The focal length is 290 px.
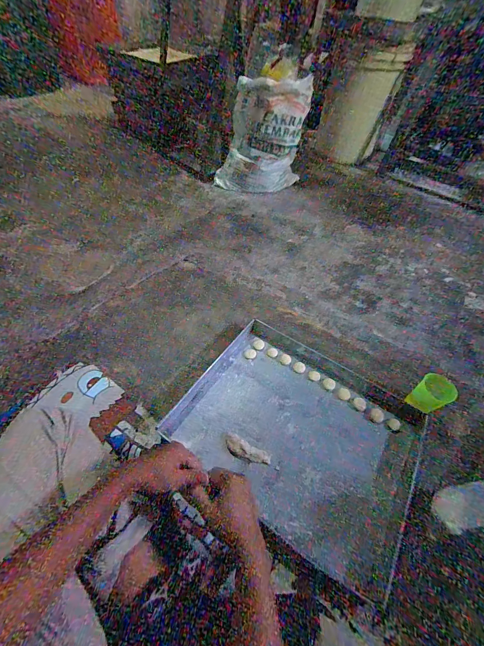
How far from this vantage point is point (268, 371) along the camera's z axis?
0.803m

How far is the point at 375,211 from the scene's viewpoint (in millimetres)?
1285

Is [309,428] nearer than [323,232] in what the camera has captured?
Yes

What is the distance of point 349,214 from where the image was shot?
1.325m

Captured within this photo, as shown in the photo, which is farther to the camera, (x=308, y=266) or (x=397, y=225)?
(x=397, y=225)

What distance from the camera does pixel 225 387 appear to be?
76.4cm

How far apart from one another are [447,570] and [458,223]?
1.061m

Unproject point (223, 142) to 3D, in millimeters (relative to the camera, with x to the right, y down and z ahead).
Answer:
(-84, -828, 1332)

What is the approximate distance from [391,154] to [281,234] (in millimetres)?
610

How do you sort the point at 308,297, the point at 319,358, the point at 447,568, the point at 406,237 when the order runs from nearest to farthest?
1. the point at 447,568
2. the point at 319,358
3. the point at 308,297
4. the point at 406,237

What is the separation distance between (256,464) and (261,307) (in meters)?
0.485

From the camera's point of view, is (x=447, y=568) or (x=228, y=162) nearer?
(x=447, y=568)

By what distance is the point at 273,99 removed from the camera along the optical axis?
115.3cm

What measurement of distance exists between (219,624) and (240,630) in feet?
0.100

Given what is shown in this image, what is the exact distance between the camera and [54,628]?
377 millimetres

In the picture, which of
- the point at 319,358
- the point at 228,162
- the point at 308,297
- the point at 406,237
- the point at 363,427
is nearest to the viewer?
the point at 363,427

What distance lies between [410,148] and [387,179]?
0.133m

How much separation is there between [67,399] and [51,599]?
41.3 centimetres

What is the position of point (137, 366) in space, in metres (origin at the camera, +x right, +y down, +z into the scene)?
(-0.289, 0.120, 0.804)

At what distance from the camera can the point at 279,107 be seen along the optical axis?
3.827ft

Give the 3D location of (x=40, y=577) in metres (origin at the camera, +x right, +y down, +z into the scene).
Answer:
(-0.274, 0.348, 0.395)

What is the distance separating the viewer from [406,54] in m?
1.234

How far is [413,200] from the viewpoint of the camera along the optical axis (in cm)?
119.1
